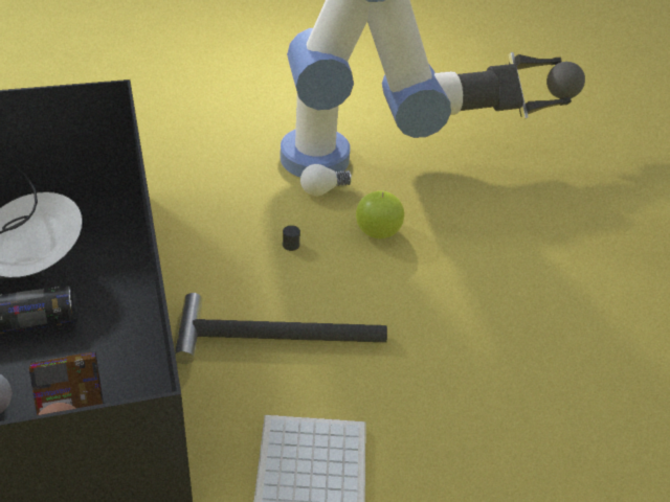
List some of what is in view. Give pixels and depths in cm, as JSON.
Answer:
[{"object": "cylinder", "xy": [291, 237], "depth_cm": 127.6}, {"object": "ball", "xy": [565, 80], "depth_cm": 142.6}, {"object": "plate", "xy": [37, 233], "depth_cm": 117.7}, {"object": "hammer", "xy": [263, 329], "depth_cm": 114.0}]

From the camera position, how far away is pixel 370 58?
5.773ft

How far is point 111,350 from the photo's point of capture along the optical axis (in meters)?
1.121

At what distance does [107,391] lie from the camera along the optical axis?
107.0cm

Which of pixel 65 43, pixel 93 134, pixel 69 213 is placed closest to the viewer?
pixel 69 213

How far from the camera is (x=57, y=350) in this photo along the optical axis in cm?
111.5

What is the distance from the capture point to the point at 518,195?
1438mm

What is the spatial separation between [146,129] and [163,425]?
0.810 metres

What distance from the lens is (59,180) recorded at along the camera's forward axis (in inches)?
51.61

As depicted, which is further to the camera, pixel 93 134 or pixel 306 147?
pixel 306 147

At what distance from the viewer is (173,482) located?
90.9cm

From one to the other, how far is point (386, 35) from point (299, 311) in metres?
0.452

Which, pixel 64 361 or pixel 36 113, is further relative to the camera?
pixel 36 113

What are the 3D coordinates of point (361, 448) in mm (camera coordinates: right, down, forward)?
(33, 245, 1018)

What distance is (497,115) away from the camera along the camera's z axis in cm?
162.3

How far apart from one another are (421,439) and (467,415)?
7.6 cm

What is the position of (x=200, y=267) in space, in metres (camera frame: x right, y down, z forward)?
(-0.206, 0.025, 1.256)

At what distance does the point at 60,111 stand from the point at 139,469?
0.603m
